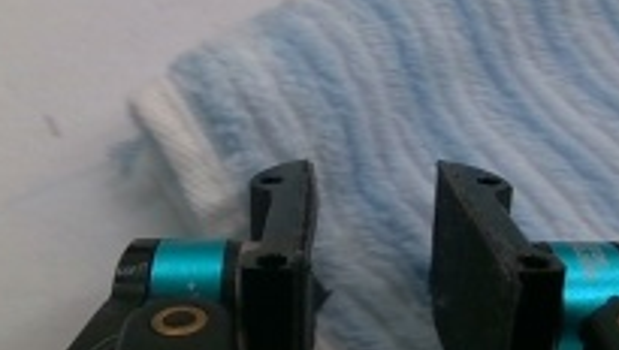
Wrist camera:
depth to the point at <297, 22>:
4.2 in.
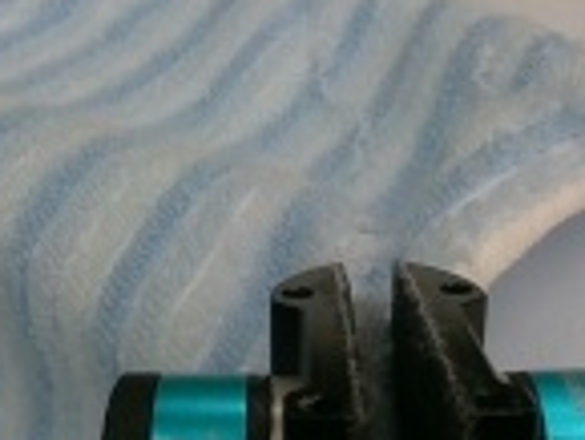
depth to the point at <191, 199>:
6.0 in.
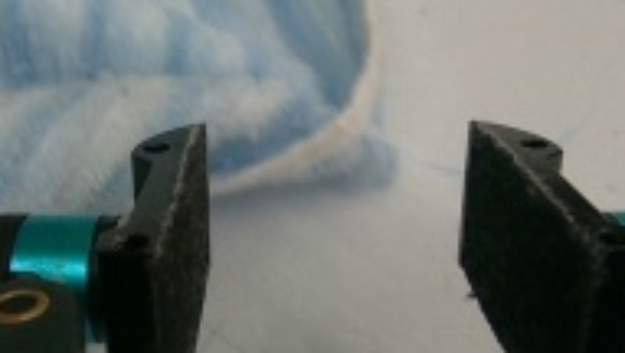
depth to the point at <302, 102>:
6.7 in.
